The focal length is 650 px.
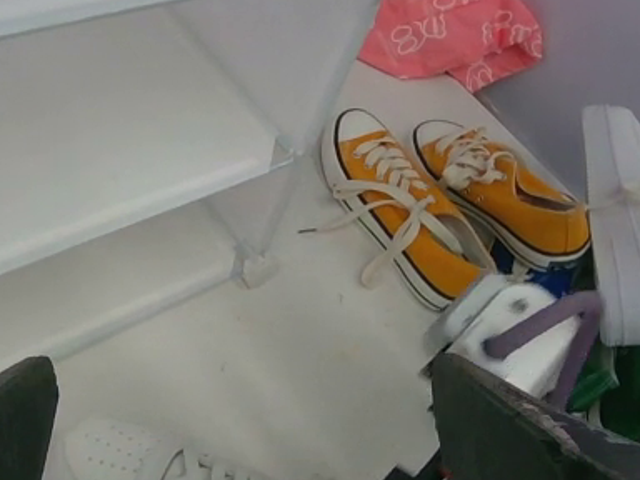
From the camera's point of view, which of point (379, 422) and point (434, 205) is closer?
point (379, 422)

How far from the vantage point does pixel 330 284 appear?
24.71 inches

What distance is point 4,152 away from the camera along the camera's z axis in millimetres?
405

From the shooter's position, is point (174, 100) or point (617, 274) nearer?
point (174, 100)

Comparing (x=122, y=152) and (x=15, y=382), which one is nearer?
(x=15, y=382)

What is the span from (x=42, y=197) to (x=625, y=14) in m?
0.69

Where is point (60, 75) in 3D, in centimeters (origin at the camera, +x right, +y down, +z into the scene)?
(-18.8, -12.0, 46.2)

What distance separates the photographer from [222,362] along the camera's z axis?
0.54m

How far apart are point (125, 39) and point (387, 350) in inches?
13.81

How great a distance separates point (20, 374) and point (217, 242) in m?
0.48

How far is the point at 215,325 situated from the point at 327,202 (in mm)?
196

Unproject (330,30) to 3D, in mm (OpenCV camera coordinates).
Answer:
(6, -125, 399)

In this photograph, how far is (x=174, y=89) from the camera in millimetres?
489

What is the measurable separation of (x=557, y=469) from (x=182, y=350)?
479mm

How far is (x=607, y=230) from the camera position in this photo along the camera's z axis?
0.61 m

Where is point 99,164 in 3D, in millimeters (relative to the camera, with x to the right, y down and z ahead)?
(-147, -51, 422)

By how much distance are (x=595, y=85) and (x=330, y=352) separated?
1.653ft

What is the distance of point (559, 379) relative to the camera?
27.7cm

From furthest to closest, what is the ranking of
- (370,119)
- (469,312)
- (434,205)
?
(370,119)
(434,205)
(469,312)

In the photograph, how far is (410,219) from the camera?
2.094 feet

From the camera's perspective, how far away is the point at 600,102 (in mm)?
844

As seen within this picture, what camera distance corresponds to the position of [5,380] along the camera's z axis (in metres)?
0.12

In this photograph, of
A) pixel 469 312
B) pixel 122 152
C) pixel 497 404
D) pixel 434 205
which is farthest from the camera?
pixel 434 205
